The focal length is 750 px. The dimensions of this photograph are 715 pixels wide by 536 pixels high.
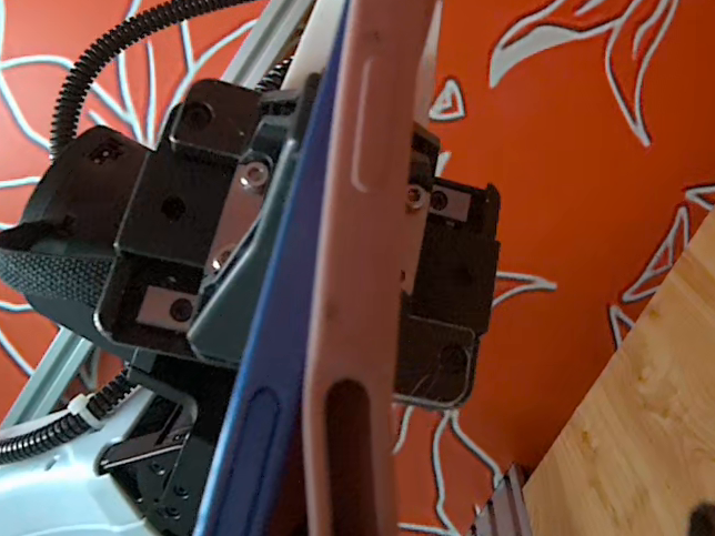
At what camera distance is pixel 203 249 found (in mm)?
213

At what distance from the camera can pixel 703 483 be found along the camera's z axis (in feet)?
1.637

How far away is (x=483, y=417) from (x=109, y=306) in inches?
24.17

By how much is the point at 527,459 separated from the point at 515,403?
60mm

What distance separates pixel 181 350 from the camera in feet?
0.711

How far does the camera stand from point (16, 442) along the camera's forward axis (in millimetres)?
390

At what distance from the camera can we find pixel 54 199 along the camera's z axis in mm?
284

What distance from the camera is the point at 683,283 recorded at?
0.636 meters

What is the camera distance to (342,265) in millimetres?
94

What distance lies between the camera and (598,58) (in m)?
0.672

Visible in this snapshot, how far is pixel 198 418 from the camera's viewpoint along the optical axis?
318 millimetres

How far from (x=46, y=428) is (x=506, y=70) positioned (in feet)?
1.539

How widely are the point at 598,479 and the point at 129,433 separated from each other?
0.411 m

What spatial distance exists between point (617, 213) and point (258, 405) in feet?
2.228

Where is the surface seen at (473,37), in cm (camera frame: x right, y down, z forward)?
(10.9, -20.4, 67.5)

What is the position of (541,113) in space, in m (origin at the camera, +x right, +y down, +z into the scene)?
(0.178, -0.139, 0.692)

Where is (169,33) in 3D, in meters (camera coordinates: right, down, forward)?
(-0.162, -0.199, 0.691)
